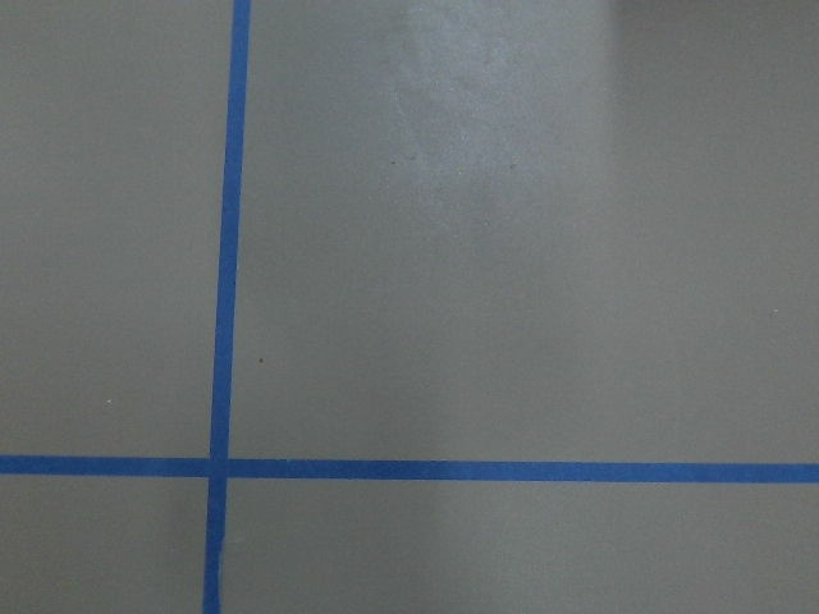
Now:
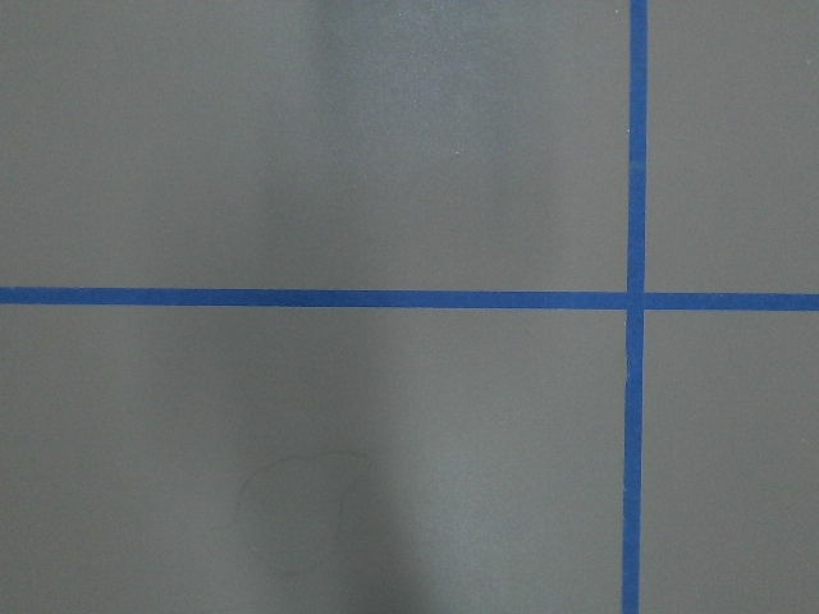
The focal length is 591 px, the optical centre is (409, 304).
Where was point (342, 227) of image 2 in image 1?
[648, 391]
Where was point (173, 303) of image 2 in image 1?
[464, 476]
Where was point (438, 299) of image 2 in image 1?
[757, 472]
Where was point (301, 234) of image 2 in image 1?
[603, 399]
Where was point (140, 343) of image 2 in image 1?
[427, 522]
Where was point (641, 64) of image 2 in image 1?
out of view
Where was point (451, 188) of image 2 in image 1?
[765, 348]
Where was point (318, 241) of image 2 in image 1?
[622, 406]
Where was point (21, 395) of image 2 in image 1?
[292, 582]
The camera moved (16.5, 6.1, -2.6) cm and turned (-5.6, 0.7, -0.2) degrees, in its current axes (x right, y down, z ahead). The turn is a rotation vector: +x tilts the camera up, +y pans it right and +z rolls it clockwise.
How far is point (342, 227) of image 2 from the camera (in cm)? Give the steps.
Match in image 1: (648, 391)
Lens distortion: small
Without the rotation = (648, 391) rotated by (5.6, -0.7, 0.2) degrees = (637, 333)
Disparity in x = 637 − 342 = 295 px
Pixels from centre = 637 − 409 = 228 px
Depth = (focal length × move right − pixels from centre × move ahead) / disparity = (591 × 16.5 − 228 × (-2.6)) / 295 = (9751.5 − (-592.8)) / 295 = 10344.3 / 295 = 35.1 cm
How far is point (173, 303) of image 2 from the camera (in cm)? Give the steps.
Match in image 1: (464, 476)
Lens distortion: small
Without the rotation = (464, 476) rotated by (5.6, -0.7, 0.2) degrees = (455, 415)
Disparity in x = 455 − 173 = 282 px
Pixels from centre = 455 − 409 = 46 px
Depth = (focal length × move right − pixels from centre × move ahead) / disparity = (591 × 16.5 − 46 × (-2.6)) / 282 = (9751.5 − (-119.6)) / 282 = 9871.1 / 282 = 35.0 cm
